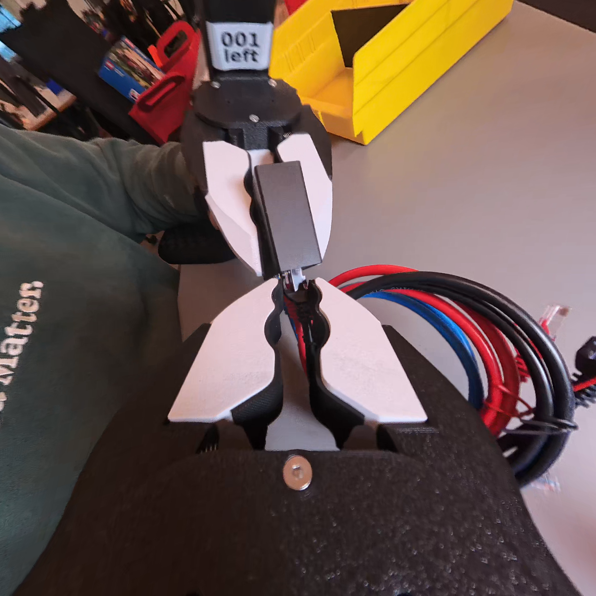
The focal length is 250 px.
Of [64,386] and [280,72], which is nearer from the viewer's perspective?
[64,386]

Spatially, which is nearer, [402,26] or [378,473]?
[378,473]

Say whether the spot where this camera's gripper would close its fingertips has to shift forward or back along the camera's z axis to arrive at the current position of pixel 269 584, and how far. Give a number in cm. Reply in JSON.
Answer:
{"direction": "back", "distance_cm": 10.7}

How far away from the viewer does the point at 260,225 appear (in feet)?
0.460

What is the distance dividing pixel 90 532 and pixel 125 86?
4.112 feet

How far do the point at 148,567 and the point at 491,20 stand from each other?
0.559 metres

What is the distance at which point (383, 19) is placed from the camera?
0.330 meters

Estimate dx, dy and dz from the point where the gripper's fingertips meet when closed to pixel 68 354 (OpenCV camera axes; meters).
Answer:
(-0.200, 0.058, 0.074)

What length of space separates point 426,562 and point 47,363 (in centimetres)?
28.2

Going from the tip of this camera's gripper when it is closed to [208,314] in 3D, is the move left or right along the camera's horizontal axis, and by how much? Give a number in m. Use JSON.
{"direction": "left", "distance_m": 0.112}

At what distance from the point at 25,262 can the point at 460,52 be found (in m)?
0.547

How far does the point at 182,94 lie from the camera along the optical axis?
0.797 metres

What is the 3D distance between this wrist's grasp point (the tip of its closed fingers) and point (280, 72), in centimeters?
42.3

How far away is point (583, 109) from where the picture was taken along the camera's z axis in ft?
0.781

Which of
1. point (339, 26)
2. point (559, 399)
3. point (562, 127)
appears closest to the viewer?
point (559, 399)

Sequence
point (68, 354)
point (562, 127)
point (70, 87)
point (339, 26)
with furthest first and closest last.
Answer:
point (70, 87), point (339, 26), point (562, 127), point (68, 354)

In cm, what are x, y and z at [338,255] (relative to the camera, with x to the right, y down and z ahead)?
(4.5, -4.7, 27.5)

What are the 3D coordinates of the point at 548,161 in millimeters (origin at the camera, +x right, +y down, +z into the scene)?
(230, -126, 230)

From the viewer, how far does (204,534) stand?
0.137 ft

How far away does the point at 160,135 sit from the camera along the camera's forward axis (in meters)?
0.880

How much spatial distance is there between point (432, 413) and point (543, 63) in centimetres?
43.7

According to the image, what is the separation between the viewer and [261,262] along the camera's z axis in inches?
5.46

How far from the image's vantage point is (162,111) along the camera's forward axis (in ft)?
2.700

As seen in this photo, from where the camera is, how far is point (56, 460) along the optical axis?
18.9cm

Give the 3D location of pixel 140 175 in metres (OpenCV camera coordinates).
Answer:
(-0.205, -0.160, 0.326)

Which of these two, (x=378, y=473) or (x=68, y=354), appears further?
(x=68, y=354)

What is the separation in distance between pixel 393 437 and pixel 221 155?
0.555 feet
